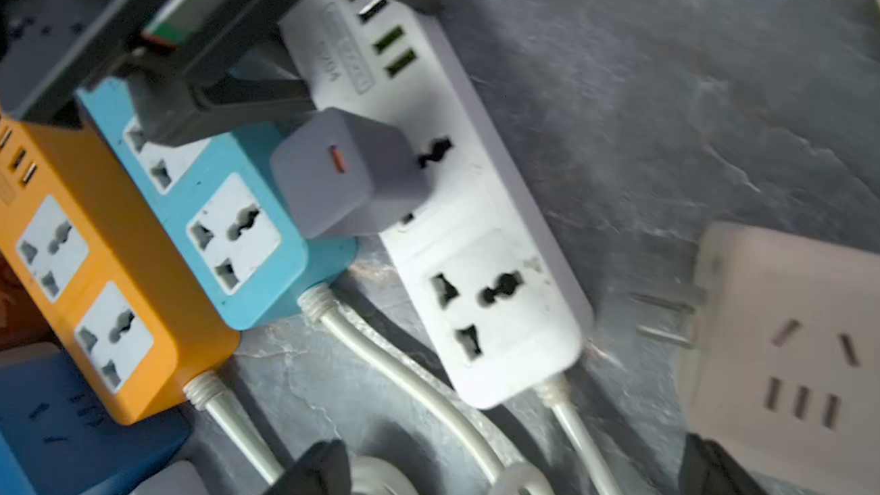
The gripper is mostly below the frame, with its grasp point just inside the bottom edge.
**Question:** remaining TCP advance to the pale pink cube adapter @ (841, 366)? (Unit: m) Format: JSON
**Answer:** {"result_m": 0.020}

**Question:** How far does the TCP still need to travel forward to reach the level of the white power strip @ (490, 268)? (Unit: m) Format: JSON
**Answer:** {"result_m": 0.067}

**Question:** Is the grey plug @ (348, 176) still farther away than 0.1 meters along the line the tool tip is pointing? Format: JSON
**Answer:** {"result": false}

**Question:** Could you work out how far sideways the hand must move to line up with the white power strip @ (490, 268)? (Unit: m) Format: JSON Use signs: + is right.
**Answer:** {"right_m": -0.007}

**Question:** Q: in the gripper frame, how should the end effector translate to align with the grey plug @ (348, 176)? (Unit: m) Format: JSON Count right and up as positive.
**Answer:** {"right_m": -0.045, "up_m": 0.040}

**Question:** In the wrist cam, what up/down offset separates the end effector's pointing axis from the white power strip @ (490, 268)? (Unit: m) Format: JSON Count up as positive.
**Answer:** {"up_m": 0.005}

